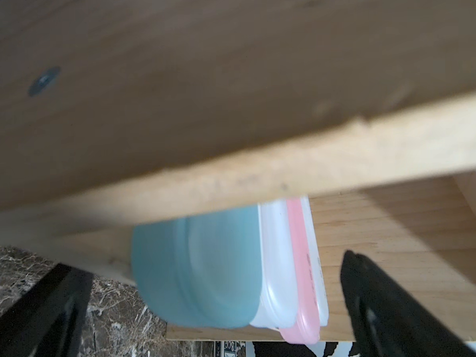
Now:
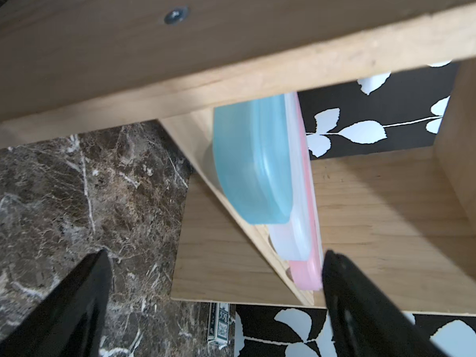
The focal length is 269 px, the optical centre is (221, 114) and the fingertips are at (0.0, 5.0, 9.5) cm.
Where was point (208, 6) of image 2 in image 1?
[81, 66]
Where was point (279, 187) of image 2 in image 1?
[224, 286]
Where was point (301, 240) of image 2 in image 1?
[279, 311]
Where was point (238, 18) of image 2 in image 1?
[100, 95]
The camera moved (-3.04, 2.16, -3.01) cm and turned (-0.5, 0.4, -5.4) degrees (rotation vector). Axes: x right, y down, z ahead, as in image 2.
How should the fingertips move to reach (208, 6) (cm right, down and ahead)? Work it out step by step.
In image 1: (81, 66)
Lens distortion: small
With the camera's turn undone = (81, 66) rotated by (0.5, -0.4, 5.4) degrees = (84, 50)
Shift in x = 84 − 208 = -124 px
Pixels from centre = 84 − 221 = -137 px
Depth = (focal length × move right − pixels from centre × move ahead) / shift = (269 × (-3.04) − (-137) × (-3.01)) / (-124) = (-817.76 − 412.37) / (-124) = -1230.13 / (-124) = 9.9 cm
Right of the camera ≈ -0.5 cm
Down from the camera ≈ -3.7 cm
Offset = (right, down, depth) − fingertips = (-0.5, -3.7, 9.9) − (0.0, 5.0, 9.5) = (-0.5, -8.7, 0.4) cm
Between the fingers? no
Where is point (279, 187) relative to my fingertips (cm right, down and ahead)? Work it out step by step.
In image 1: (224, 286)
Lens distortion: small
With the camera's turn undone = (224, 286) rotated by (0.5, -0.4, 5.4) degrees = (206, 282)
Shift in y = 282 − 187 = 95 px
Pixels from centre = 282 − 114 = 168 px
Depth = (focal length × move down − pixels from centre × move ahead) / shift = (269 × 2.16 − 168 × (-3.01)) / 95 = (581.04 − (-505.68)) / 95 = 1086.72 / 95 = 11.4 cm
Right of the camera ≈ 2.5 cm
Down from the camera ≈ 2.9 cm
Offset = (right, down, depth) − fingertips = (2.5, 2.9, 11.4) − (0.0, 5.0, 9.5) = (2.5, -2.1, 1.9) cm
Between the fingers? no
